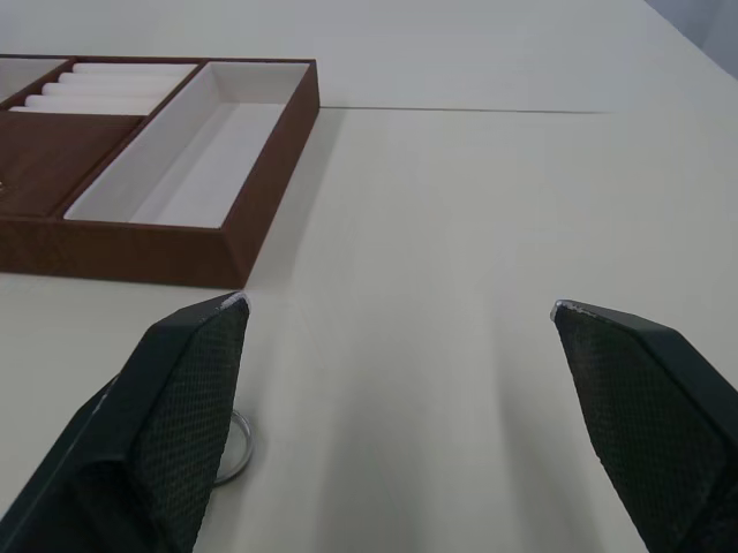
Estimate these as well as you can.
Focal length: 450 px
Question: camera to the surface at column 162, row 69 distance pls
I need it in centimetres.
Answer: 24.9cm

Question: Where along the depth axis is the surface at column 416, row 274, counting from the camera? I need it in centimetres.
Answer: 16.8cm

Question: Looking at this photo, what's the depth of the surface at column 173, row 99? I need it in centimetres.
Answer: 22.1cm

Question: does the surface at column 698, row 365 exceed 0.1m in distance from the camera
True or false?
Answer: False

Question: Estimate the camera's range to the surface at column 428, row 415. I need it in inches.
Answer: 5.1in

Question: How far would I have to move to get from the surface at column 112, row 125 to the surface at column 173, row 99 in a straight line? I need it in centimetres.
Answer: 3.4cm

